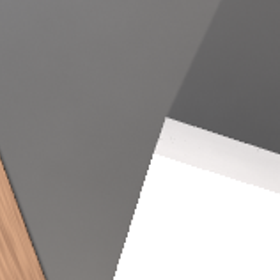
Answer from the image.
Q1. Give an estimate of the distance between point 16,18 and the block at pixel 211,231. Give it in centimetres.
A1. 8.5 cm or so.

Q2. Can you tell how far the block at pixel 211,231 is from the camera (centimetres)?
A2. The block at pixel 211,231 sits about 14.3 cm away.

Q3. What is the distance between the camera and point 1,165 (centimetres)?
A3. The camera is 18.8 cm from point 1,165.

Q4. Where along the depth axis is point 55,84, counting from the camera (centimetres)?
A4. Estimated at 18.1 cm.

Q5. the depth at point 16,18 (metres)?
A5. I'd estimate 0.177 m.

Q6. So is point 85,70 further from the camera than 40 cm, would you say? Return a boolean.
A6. False

